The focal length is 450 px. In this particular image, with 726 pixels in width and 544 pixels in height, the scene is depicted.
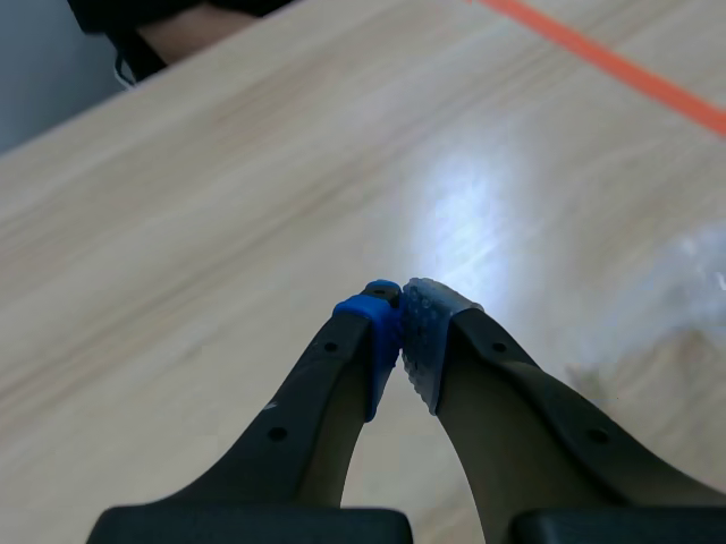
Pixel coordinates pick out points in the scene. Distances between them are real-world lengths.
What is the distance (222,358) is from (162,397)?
3.8 cm

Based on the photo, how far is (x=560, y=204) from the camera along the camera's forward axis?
0.271 meters

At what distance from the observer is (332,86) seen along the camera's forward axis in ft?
1.142

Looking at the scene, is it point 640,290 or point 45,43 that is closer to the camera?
point 640,290

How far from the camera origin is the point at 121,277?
0.940 ft

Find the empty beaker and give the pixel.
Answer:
(680, 295)

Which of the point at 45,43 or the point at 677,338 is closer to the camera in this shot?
the point at 677,338

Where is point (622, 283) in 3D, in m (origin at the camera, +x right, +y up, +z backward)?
(0.139, -0.001, -0.242)

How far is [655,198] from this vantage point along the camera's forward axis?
0.867ft

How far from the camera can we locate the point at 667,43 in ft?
1.067

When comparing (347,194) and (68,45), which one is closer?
(347,194)

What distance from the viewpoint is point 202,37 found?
486mm

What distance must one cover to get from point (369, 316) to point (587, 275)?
19.3cm

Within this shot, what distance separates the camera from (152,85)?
0.379m

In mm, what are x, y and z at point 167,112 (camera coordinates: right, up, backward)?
(-162, 138, -359)

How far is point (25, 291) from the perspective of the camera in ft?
0.954

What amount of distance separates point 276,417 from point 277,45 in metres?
0.393

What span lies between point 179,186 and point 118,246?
0.059 meters
